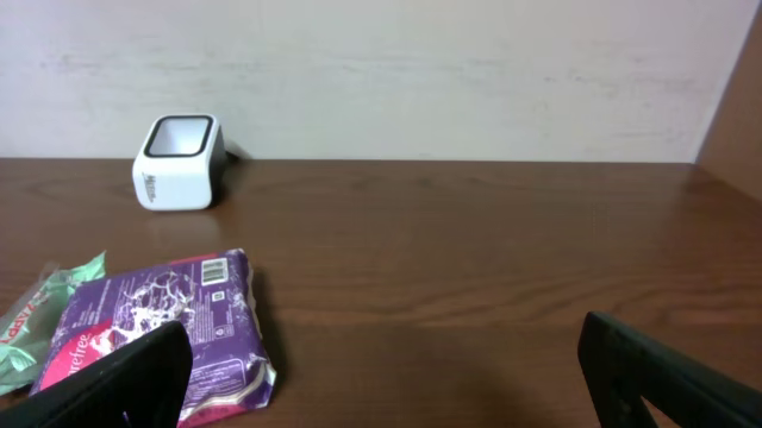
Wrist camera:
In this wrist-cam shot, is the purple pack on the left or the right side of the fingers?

left

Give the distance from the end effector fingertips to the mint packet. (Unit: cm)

28.6

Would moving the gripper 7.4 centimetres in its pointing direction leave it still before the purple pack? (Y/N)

Y

